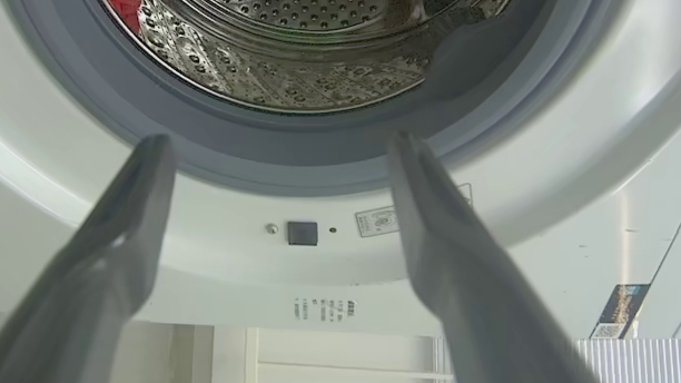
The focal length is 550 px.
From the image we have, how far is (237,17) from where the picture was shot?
2.280 ft

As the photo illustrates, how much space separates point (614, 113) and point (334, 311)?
24.2 cm

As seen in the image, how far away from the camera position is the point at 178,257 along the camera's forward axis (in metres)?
0.412

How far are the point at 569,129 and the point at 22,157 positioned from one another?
36.2cm

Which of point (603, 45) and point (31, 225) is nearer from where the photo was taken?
point (603, 45)

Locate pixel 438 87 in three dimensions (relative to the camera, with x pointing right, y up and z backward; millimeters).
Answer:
(67, 73, -383)

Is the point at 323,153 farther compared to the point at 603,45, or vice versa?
the point at 323,153

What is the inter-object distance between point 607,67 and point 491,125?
71 mm

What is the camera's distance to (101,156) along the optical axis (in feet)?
1.206

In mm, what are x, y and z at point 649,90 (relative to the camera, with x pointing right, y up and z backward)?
(177, 59, -326)

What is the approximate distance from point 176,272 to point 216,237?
0.129 feet

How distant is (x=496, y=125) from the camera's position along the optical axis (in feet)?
1.136

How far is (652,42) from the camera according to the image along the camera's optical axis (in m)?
0.308

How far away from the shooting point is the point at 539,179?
0.373 m

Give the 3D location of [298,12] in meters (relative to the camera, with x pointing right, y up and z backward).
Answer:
(-0.056, 0.235, -0.700)

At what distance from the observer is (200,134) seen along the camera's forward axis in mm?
373

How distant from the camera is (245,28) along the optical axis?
2.319 ft

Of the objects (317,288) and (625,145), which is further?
(317,288)

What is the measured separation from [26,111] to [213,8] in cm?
38.5

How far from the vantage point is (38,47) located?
1.016ft

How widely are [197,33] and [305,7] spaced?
0.146m
